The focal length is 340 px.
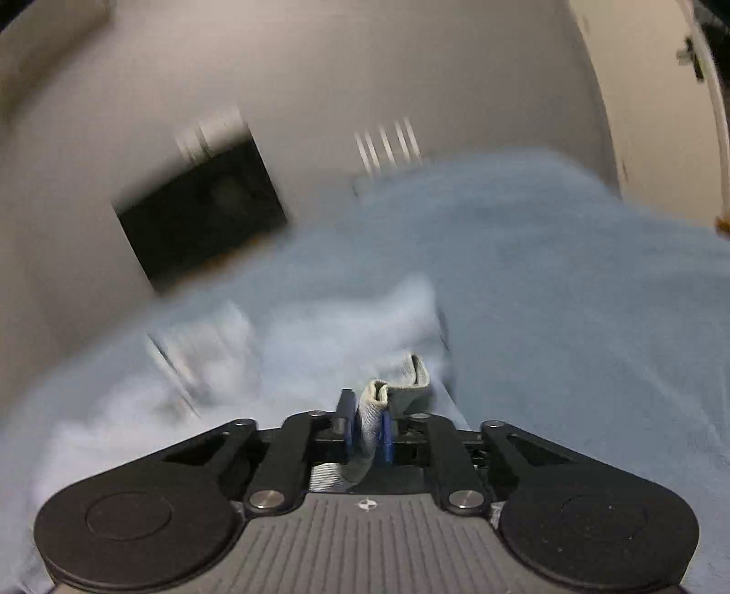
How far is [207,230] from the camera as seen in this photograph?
1537mm

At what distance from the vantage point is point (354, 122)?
154.6 centimetres

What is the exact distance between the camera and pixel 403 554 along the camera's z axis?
0.044 metres

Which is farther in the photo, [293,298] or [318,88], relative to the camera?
[318,88]

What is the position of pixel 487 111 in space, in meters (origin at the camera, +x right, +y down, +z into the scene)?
(0.650, -1.184, 1.593)

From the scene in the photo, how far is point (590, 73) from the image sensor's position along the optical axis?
152.5cm

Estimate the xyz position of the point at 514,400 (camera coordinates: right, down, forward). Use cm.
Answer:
(9.8, 5.5, 21.7)

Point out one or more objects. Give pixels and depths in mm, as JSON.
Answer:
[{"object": "denim garment", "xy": [320, 329], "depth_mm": 390}, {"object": "blanket", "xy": [570, 297], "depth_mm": 279}]

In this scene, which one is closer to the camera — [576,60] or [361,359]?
[361,359]

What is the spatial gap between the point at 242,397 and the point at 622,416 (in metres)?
0.340

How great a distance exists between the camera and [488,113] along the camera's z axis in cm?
159.8

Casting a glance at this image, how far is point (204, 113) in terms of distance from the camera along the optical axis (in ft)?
4.551

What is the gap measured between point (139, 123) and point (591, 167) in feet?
9.214

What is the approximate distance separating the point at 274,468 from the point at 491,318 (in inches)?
10.66

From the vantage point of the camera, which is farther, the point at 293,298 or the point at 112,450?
the point at 293,298

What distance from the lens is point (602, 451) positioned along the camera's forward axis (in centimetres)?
16.4

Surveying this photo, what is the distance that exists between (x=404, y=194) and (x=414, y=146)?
1.155 metres

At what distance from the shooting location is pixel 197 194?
1.452 meters
